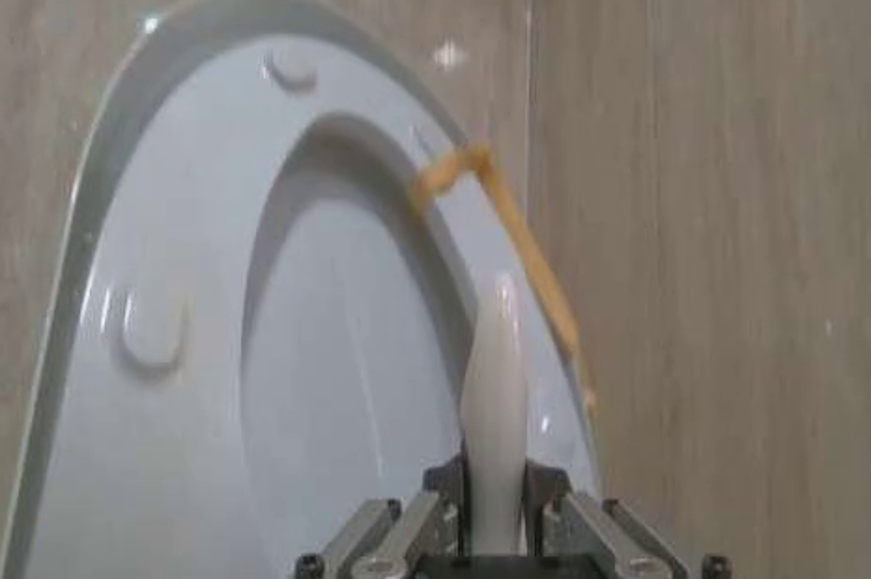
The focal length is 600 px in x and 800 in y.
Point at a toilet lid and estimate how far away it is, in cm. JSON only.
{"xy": [260, 333], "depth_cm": 41.0}
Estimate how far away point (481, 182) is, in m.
0.57
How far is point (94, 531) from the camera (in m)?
0.26
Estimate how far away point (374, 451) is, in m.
0.45
